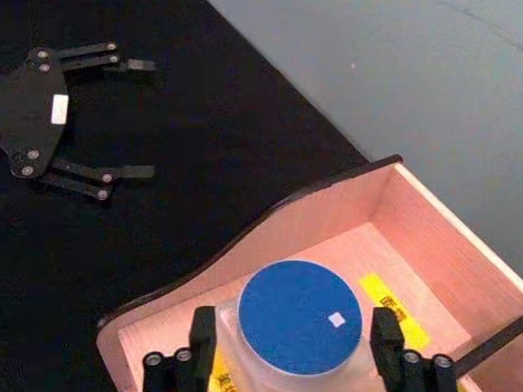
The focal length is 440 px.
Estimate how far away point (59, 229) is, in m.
0.363
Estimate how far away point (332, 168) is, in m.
0.460
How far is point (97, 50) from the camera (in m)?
0.283
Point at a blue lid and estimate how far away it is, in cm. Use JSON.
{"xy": [295, 316], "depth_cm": 18.1}
